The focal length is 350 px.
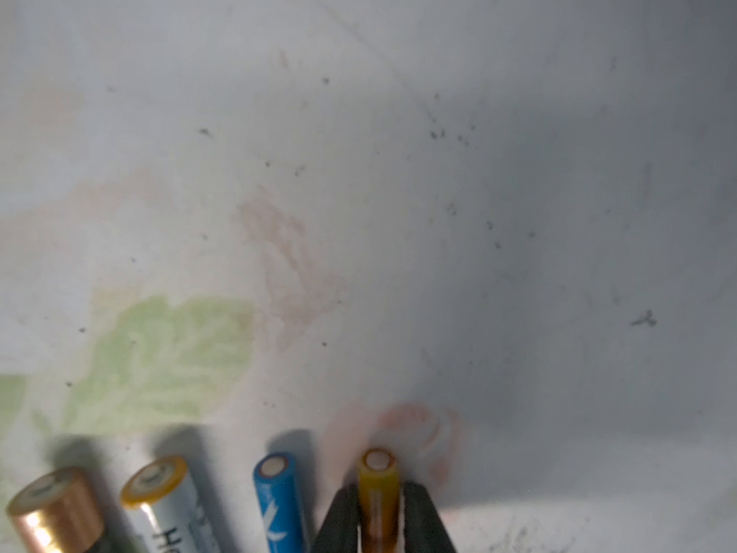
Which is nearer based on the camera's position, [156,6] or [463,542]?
[156,6]

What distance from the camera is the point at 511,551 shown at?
99 mm

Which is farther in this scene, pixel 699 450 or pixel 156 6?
pixel 699 450

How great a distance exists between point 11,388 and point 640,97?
151mm

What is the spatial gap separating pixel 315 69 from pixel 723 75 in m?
0.080

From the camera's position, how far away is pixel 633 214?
7.7 centimetres

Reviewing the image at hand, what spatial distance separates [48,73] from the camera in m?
0.067

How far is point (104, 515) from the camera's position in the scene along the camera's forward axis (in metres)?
0.091

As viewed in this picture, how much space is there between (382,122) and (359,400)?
0.059 m

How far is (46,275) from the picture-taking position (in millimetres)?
76

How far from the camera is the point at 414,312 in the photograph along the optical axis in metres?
0.081

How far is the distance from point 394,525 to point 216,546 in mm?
47

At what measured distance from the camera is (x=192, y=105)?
0.069 m

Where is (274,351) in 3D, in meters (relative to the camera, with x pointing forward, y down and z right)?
(0.082, 0.017, -0.022)

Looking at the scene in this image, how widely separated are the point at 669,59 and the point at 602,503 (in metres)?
0.103

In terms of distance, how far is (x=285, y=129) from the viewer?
7.1 cm

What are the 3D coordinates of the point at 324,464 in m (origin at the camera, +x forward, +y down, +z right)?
(0.090, 0.046, -0.011)

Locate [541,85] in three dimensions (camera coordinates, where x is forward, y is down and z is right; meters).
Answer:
(0.071, -0.035, 0.034)

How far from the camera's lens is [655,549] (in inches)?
3.98

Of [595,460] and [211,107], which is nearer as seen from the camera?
[211,107]

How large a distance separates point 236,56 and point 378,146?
0.030 m
